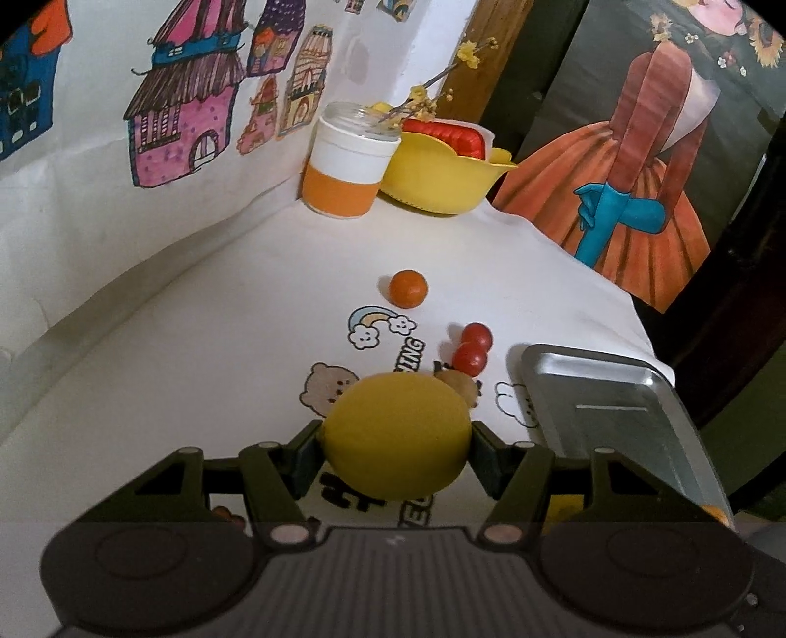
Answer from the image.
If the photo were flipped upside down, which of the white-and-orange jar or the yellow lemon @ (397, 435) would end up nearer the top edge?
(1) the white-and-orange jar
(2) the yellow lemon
(2) the yellow lemon
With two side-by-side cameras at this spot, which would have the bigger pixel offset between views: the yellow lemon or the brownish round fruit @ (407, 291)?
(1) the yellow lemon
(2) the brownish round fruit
(1) the yellow lemon
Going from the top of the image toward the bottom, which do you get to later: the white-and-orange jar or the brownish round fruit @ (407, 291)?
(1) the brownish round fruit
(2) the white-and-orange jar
(1) the brownish round fruit
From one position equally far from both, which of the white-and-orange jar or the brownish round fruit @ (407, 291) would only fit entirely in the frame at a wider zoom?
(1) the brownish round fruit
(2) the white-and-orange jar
(2) the white-and-orange jar
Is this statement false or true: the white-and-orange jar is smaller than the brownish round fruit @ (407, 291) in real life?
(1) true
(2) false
(2) false
